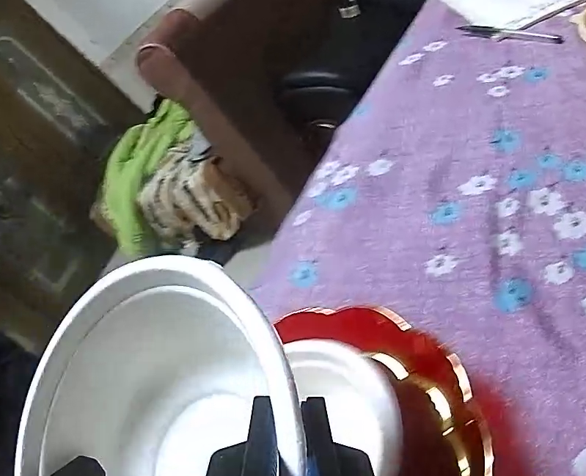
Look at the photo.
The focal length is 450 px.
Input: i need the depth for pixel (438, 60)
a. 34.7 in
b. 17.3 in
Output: b. 17.3 in
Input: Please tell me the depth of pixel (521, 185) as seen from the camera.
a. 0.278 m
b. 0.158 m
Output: a. 0.278 m
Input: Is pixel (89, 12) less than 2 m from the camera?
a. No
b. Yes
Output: a. No
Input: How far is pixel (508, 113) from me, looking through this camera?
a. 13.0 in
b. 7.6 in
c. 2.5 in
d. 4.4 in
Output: a. 13.0 in
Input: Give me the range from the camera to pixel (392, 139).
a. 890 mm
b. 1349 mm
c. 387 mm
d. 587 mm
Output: c. 387 mm
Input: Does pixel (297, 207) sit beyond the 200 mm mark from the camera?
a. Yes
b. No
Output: a. Yes
